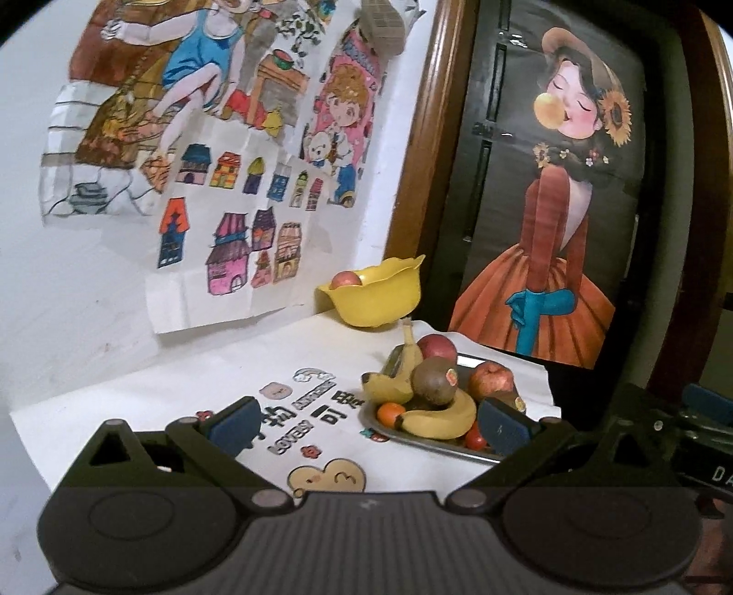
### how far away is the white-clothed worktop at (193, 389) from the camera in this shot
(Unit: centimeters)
33.5 cm.

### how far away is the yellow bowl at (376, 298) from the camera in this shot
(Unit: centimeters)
61.7 cm.

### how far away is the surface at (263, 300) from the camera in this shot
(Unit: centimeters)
52.2 cm.

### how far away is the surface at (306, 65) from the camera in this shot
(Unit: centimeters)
42.3 cm.

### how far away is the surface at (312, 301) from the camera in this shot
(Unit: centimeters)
68.5 cm.

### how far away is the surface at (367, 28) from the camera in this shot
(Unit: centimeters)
51.6 cm.

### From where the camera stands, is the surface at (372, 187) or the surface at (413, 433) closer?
The surface at (413, 433).

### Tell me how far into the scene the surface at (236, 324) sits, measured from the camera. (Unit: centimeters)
48.2 cm.

